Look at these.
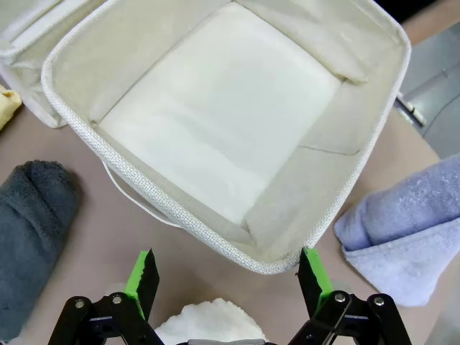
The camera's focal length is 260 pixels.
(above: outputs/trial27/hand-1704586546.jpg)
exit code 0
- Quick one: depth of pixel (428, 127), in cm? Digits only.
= 148.9
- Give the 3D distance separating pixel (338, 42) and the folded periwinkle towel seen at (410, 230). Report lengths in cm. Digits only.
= 23.4
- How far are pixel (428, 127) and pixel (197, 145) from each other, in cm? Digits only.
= 193.6
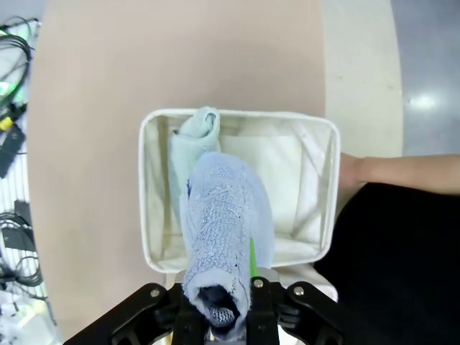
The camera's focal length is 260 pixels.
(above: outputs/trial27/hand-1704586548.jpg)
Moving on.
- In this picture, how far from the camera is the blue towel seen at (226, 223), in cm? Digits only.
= 11.4
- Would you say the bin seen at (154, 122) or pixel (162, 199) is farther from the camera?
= pixel (162, 199)
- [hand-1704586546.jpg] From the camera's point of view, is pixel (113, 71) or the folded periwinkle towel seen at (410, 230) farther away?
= pixel (113, 71)
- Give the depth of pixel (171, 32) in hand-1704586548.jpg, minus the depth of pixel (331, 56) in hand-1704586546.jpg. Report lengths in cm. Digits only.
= 12.5
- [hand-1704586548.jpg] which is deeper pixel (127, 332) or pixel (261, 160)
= pixel (261, 160)
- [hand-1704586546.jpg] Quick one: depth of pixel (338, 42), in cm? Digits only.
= 27.6
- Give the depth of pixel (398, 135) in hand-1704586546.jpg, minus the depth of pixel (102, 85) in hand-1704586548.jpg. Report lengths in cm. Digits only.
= -9.0
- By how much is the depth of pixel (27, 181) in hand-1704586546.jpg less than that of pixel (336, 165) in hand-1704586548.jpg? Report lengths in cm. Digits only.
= 19.9
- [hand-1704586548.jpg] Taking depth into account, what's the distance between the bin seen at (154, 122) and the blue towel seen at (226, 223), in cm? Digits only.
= 24.5
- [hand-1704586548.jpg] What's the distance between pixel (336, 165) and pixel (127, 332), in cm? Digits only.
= 36.2
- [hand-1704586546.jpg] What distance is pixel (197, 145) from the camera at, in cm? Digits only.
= 26.9
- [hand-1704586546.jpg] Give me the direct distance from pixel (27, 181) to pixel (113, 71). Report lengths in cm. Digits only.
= 12.8
